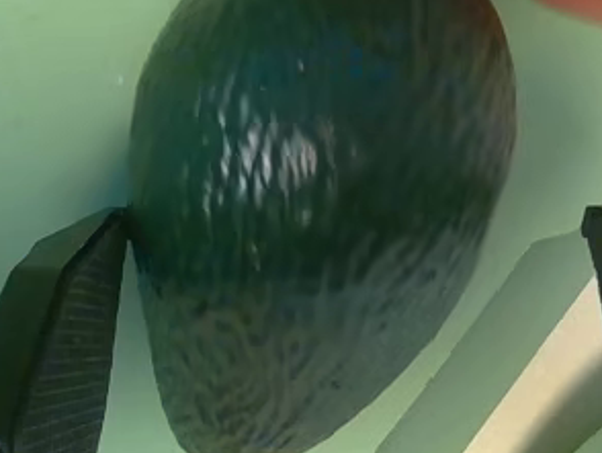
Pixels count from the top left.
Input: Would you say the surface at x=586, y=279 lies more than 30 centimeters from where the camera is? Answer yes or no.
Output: No
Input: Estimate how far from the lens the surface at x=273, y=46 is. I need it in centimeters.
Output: 10.7 centimeters
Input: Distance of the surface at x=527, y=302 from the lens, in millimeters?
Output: 182 millimeters
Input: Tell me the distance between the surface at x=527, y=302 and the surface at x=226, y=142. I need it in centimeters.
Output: 9.9 centimeters
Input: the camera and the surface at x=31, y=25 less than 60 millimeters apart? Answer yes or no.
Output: No
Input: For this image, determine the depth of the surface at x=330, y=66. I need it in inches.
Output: 4.2 inches
